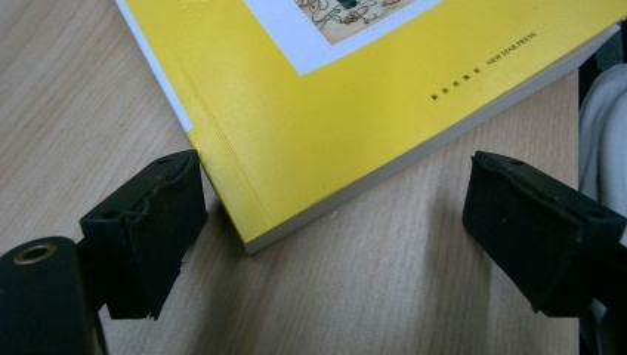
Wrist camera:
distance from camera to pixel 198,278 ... 9.4 centimeters.
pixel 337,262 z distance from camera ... 9.7 centimeters.
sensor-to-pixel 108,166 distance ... 10.7 centimeters.
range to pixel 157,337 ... 8.7 centimeters.
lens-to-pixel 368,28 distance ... 10.1 centimeters.
